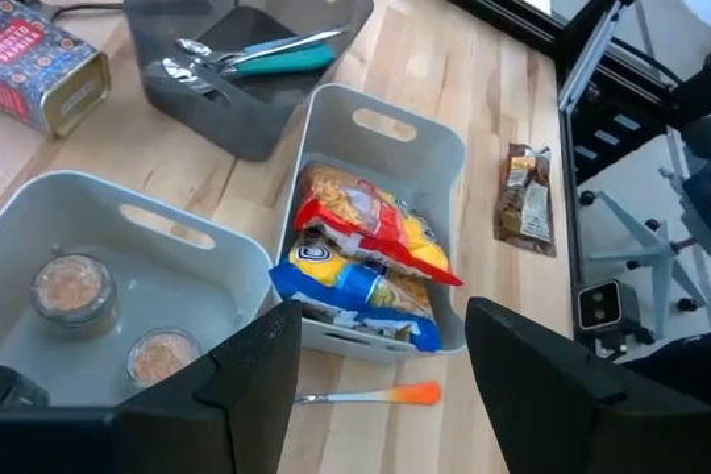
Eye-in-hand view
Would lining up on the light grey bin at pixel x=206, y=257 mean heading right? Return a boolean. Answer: False
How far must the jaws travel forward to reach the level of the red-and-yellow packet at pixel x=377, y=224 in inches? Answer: 6.3
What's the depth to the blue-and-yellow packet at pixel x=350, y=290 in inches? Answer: 9.6
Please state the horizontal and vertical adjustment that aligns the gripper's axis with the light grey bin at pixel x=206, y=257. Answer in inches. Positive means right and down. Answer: -4.0, 1.9
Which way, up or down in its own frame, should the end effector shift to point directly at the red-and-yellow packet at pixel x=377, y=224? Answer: down
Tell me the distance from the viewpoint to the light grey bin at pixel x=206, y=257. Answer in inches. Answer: 10.9
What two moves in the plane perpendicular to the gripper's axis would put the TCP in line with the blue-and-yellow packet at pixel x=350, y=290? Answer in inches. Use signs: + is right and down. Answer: -0.3, 2.1
